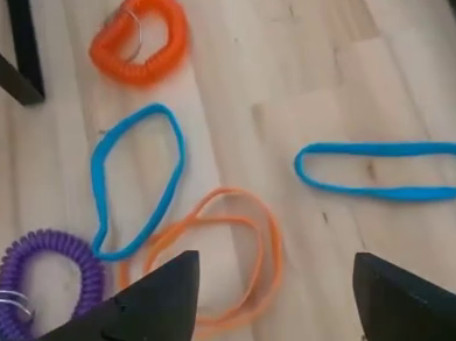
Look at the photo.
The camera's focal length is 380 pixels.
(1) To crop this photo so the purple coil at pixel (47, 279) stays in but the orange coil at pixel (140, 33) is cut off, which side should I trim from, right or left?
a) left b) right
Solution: b
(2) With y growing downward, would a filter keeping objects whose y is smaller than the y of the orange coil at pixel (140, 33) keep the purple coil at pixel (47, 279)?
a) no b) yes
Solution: a
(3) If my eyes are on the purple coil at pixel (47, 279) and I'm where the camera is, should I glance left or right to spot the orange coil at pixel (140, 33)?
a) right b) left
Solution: a
